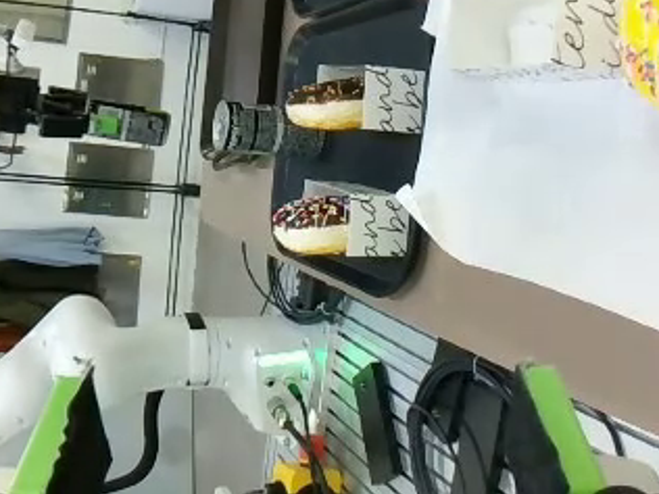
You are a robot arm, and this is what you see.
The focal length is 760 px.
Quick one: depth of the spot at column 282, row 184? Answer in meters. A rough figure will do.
0.90 meters
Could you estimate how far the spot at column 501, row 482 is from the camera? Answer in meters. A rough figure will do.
0.72 meters
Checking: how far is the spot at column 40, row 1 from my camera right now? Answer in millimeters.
4093 millimeters
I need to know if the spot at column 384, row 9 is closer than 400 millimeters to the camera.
no
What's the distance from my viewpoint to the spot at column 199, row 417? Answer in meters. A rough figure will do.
4.49 meters
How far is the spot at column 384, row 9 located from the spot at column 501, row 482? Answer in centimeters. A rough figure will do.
47 centimeters
